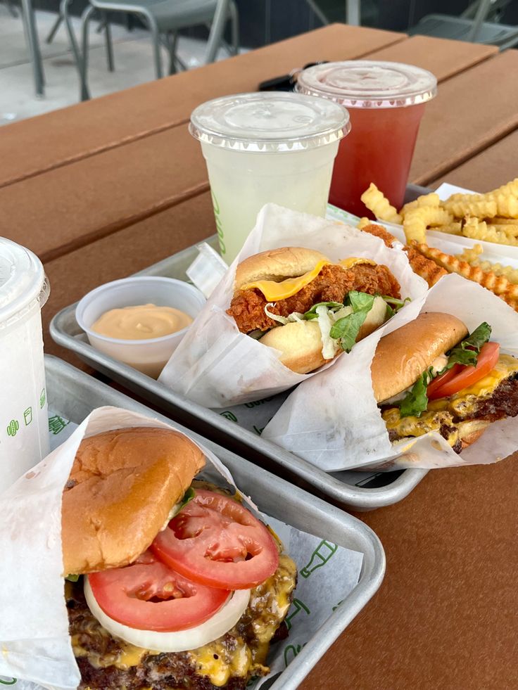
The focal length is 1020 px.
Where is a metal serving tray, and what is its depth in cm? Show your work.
Location: (227, 426)
Edge pixels: (61, 311), (388, 505)
Apparent span = sqrt((388 - 61)^2 + (505 - 311)^2) = 380 px
Real span: about 20.5 cm
Depth = focal length * real span / apparent span = 1020 * 20.5 / 380 = 55.0 cm
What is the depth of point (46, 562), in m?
0.44
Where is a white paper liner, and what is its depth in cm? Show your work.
Location: (238, 354)
Edge pixels: (179, 394), (355, 229)
Apparent span = sqrt((355 - 179)^2 + (394 - 229)^2) = 241 px
Real span: about 14.2 cm
Depth = focal length * real span / apparent span = 1020 * 14.2 / 241 = 60.1 cm
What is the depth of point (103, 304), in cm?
66.2
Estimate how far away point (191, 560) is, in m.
0.45
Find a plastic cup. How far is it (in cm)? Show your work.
Location: (267, 157)
Edge pixels: (215, 206), (330, 102)
Apparent span = sqrt((330 - 215)^2 + (206 - 102)^2) = 155 px
Real span: about 10.0 cm
Depth = focal length * real span / apparent span = 1020 * 10.0 / 155 = 65.8 cm
